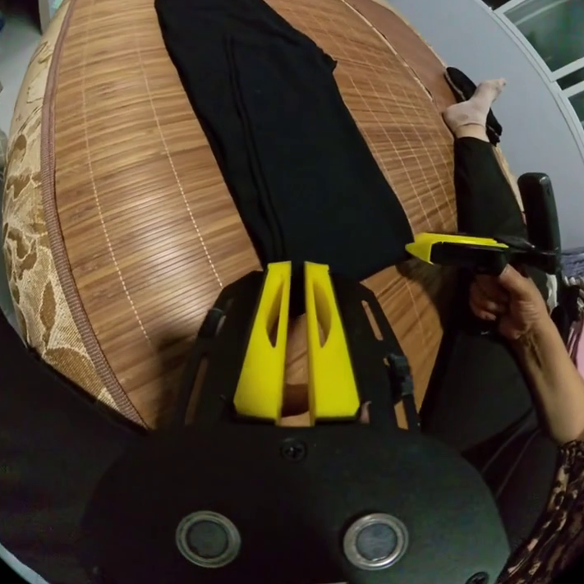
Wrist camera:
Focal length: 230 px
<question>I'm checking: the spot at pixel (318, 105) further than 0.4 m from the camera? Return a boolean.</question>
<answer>False</answer>
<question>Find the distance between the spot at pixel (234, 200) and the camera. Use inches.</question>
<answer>7.3</answer>
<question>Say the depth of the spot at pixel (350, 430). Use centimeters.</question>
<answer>5.3</answer>
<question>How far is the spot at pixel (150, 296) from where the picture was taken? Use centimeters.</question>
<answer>15.3</answer>
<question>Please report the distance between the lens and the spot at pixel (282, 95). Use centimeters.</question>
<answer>20.2</answer>
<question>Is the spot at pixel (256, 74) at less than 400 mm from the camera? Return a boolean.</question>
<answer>True</answer>
